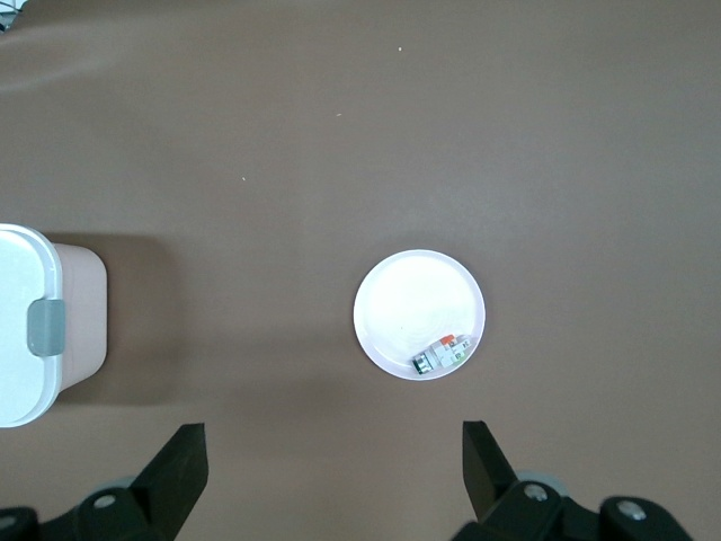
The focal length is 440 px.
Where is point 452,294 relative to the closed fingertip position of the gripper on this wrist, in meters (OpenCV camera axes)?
(0.138, -0.028, 0.460)

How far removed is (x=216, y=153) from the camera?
639 mm

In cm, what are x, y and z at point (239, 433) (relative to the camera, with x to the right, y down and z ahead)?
(-18.4, 24.0, 64.6)

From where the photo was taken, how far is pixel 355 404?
638mm

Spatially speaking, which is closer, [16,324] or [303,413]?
[16,324]

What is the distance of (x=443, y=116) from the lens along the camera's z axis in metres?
0.624

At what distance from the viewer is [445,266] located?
0.619 m

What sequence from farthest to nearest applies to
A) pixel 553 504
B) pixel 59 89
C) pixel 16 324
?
pixel 59 89 → pixel 16 324 → pixel 553 504

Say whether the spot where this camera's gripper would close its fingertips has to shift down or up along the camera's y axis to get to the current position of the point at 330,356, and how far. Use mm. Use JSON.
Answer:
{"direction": "down", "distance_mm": 64}

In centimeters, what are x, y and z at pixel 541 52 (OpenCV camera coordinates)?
(25.4, -31.3, 61.6)

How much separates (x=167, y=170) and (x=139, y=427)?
1.273 ft

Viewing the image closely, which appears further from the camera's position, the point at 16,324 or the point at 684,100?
the point at 684,100

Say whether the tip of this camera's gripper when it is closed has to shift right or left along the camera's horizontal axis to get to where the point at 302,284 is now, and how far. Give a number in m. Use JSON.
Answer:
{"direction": "left", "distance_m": 0.078}

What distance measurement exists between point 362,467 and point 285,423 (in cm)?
13.0

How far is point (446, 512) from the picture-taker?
63.6cm

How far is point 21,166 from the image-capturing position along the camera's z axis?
652mm

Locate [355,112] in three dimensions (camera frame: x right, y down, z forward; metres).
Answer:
(-0.011, -0.232, 0.629)

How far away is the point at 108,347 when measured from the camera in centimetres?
65.2

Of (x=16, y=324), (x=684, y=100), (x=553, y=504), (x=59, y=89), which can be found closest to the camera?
(x=553, y=504)

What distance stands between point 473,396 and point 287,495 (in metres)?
0.312

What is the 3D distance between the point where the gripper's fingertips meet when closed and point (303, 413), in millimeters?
506

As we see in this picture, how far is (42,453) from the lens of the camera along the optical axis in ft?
2.163

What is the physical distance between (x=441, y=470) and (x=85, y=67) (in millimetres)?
799

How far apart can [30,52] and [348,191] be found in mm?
523

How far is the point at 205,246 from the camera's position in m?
0.643

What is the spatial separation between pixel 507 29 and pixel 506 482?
66.6cm

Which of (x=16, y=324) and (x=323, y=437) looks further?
(x=323, y=437)
